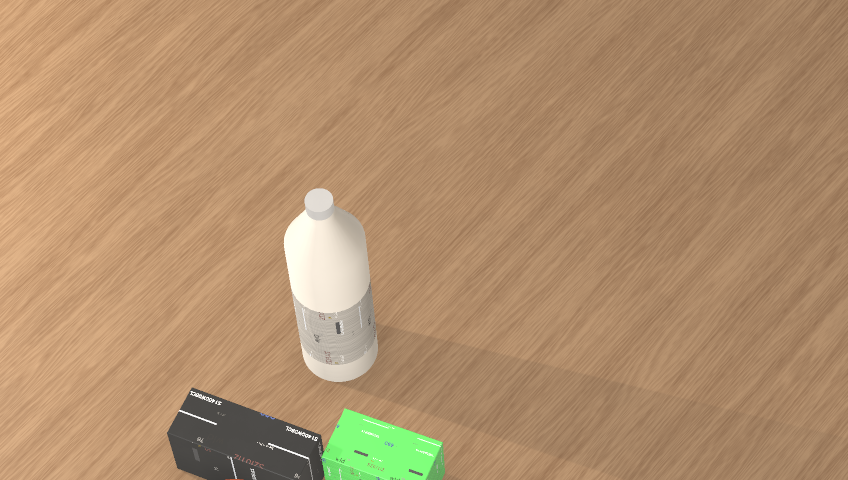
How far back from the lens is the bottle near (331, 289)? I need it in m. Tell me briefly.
2.33 m or so.
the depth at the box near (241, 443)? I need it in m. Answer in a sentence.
It's roughly 2.36 m from the lens.
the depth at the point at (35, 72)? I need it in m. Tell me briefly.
Roughly 2.76 m.
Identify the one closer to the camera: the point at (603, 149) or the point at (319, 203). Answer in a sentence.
The point at (319, 203) sits closer.
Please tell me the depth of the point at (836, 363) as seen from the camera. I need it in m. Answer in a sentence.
I'd say 2.48 m.
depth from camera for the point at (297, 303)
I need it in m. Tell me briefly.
2.39 m, roughly.
